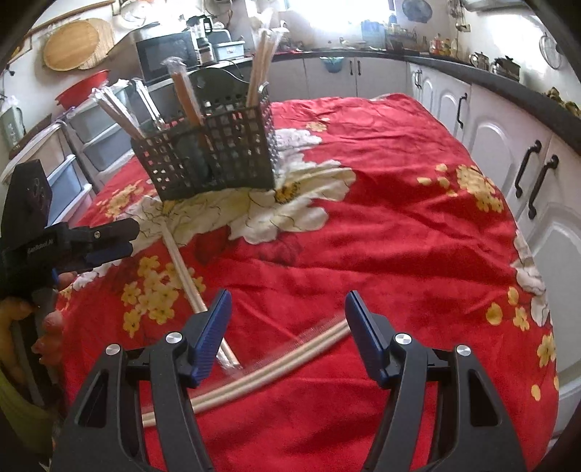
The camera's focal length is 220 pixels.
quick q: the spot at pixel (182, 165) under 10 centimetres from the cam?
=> No
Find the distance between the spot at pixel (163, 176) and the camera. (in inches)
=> Around 9.8 inches.
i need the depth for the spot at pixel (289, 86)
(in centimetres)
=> Roughly 155.7 centimetres from the viewpoint.
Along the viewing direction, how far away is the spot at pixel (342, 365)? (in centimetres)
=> It's about 12.0 centimetres away.
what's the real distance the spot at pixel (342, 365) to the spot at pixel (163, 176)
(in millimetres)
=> Just about 283 millimetres.
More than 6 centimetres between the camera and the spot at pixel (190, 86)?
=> Yes
